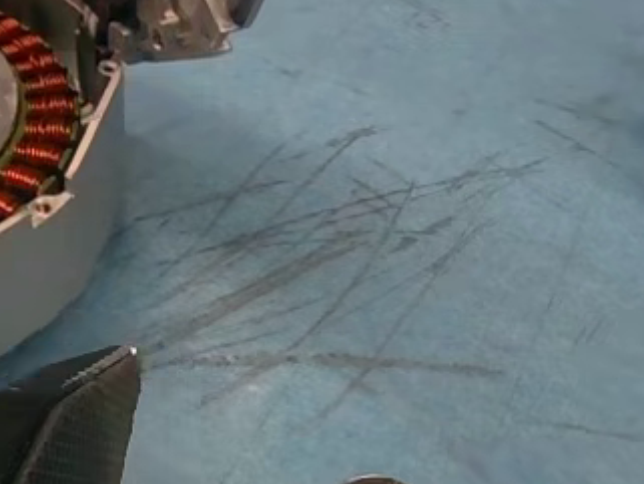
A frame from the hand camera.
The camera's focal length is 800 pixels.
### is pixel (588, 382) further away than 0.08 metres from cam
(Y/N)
Y

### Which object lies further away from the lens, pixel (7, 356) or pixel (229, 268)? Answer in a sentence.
Pixel (229, 268) sits farther back.

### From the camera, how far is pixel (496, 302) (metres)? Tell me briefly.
Approximately 0.158 metres.

